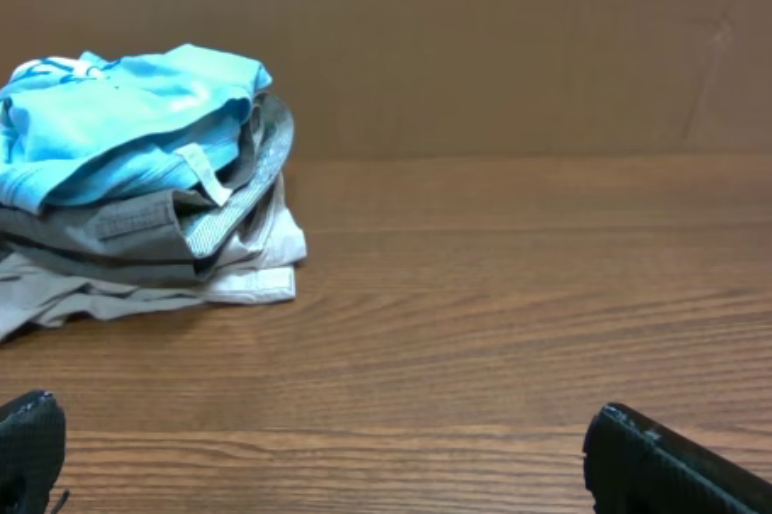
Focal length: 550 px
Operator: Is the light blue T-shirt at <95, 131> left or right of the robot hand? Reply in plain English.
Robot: Left.
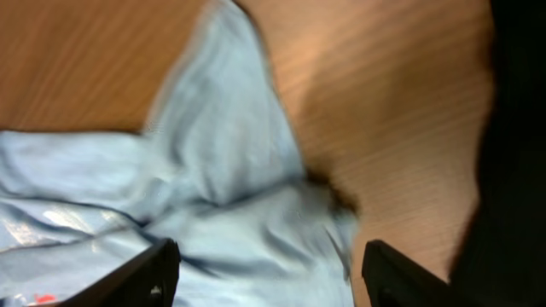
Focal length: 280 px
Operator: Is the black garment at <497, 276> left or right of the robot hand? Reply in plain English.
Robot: Right.
